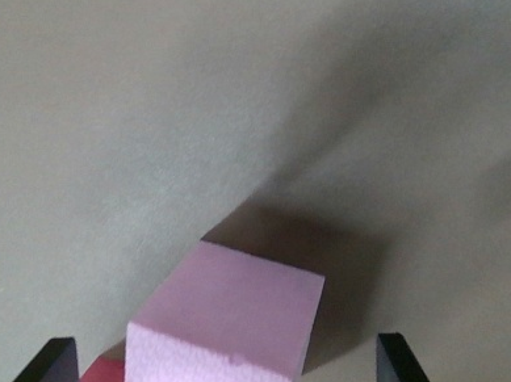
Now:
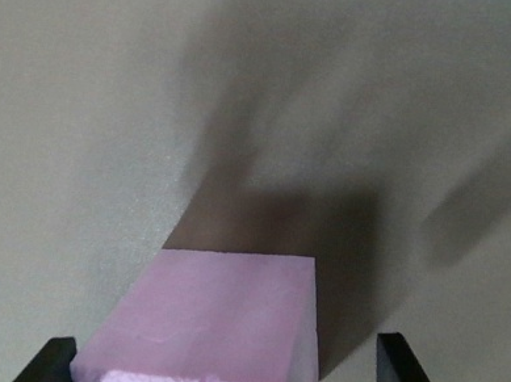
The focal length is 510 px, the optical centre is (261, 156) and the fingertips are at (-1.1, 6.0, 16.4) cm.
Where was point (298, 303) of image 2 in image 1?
[309, 312]
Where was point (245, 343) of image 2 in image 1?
[266, 334]
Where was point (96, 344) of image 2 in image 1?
[147, 311]
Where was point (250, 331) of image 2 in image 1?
[271, 325]
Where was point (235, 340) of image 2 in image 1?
[259, 330]
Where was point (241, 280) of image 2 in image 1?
[265, 282]
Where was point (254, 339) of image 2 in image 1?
[273, 332]
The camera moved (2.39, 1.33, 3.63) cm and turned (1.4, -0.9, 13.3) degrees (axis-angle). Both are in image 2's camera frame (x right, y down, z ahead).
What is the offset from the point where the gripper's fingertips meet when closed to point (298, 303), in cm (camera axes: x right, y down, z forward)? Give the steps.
Same point in image 1: (309, 312)
Lens distortion: small
Corrected for the turn = (309, 312) rotated by (-1.4, 0.9, -13.3) degrees = (354, 310)
Disparity in x = 354 - 298 = 56 px
Pixels from centre = 354 - 261 = 93 px
Depth = (focal length * move right - pixels from centre * move ahead) / disparity = (510 * 2.39 - 93 * 3.63) / 56 = (1218.9 - 337.59) / 56 = 881.31 / 56 = 15.7 cm
Right of the camera = (x - centre x) * depth / focal length = (298 - 261) * 15.7 / 510 = 1.1 cm
Down from the camera = (y - centre y) * depth / focal length = (303 - 156) * 15.7 / 510 = 4.5 cm
From the fingertips = (right, down, depth) - fingertips = (1.1, 4.5, 15.7) - (-1.1, 6.0, 16.4) = (2.2, -1.5, -0.7) cm
Between the fingers? maybe
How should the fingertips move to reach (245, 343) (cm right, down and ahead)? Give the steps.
Same point in image 1: (266, 334)
Lens distortion: small
Corrected for the turn = (266, 334) rotated by (-1.4, 0.9, -13.3) degrees = (317, 341)
Disparity in x = 317 - 245 = 72 px
Pixels from centre = 317 - 261 = 56 px
Depth = (focal length * move right - pixels from centre * move ahead) / disparity = (510 * 2.39 - 56 * 3.63) / 72 = (1218.9 - 203.28) / 72 = 1015.62 / 72 = 14.1 cm
Right of the camera = (x - centre x) * depth / focal length = (245 - 261) * 14.1 / 510 = -0.4 cm
Down from the camera = (y - centre y) * depth / focal length = (343 - 156) * 14.1 / 510 = 5.2 cm
From the fingertips = (right, down, depth) - fingertips = (-0.4, 5.2, 14.1) - (-1.1, 6.0, 16.4) = (0.7, -0.8, -2.3) cm
Between the fingers? yes
